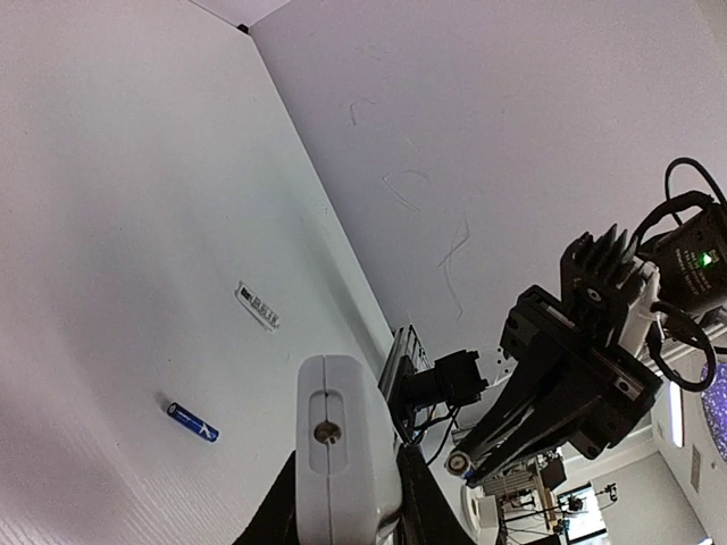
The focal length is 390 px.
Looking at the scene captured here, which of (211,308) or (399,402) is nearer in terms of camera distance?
(211,308)

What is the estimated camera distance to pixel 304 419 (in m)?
0.074

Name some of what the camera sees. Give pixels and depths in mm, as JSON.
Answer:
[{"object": "loose battery", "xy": [192, 422], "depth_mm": 238}, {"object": "remote control", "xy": [340, 453], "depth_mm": 67}]

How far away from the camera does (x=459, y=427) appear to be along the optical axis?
0.821 meters

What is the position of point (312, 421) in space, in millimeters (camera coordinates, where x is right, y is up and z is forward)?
(-8, -31, 73)

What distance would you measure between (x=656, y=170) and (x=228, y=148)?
0.797m

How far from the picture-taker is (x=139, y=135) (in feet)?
1.002

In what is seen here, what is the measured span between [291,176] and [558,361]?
1.693 feet

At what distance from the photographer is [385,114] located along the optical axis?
0.718 m

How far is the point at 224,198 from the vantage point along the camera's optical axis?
1.334ft

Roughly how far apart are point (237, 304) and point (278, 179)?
261mm

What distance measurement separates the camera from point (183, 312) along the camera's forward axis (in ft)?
0.939

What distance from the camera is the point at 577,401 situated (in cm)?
16.0

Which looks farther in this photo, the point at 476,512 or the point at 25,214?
the point at 476,512

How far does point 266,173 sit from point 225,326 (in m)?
0.272

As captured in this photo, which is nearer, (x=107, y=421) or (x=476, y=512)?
(x=107, y=421)

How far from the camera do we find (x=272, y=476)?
29.4cm

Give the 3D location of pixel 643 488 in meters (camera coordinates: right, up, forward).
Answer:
(3.692, -2.840, 3.383)
